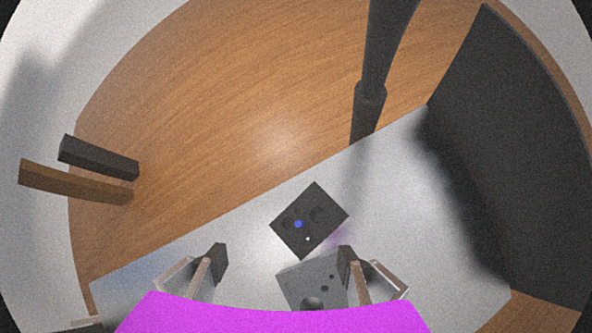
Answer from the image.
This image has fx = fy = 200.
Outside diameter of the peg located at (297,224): 15 mm
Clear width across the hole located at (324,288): 17 mm
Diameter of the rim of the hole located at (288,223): 28 mm
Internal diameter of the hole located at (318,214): 36 mm
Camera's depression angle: 72 deg
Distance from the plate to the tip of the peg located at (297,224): 34 mm
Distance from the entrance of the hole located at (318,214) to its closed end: 10 mm
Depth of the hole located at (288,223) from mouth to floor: 8 mm
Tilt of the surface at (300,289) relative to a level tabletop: 0 deg
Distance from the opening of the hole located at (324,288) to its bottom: 14 mm
